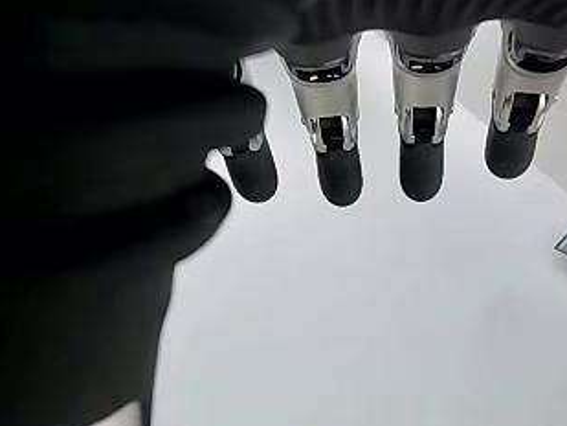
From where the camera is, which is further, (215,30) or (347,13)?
(347,13)

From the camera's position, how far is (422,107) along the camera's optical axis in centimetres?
15.5

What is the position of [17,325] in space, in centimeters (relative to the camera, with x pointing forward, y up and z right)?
(5.1, -0.9, -2.1)

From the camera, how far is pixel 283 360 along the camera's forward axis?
102.5 centimetres

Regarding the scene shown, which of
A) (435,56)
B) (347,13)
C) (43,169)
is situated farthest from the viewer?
(435,56)

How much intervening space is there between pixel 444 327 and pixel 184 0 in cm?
126.2

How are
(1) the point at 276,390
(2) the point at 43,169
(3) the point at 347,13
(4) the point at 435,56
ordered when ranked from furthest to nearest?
(1) the point at 276,390, (4) the point at 435,56, (3) the point at 347,13, (2) the point at 43,169

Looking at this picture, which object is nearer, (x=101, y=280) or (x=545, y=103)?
(x=101, y=280)

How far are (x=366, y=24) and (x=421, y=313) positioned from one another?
121.5cm

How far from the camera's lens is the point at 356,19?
81 millimetres

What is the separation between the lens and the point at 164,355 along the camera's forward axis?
3.152 feet

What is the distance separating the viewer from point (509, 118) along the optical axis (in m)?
0.150

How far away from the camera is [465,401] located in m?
1.097

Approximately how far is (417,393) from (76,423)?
109.8cm

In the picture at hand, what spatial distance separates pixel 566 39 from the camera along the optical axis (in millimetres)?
95

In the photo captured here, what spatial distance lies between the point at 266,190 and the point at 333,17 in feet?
0.357

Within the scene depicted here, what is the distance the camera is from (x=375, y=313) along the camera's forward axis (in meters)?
1.186

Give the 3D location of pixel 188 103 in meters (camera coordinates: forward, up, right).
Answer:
(0.054, 0.009, -0.008)

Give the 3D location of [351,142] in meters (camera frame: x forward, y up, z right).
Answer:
(0.180, 0.022, 0.021)

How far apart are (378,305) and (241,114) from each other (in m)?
1.180

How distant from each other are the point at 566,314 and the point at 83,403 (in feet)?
5.207

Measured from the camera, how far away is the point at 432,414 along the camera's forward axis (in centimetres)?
104.6
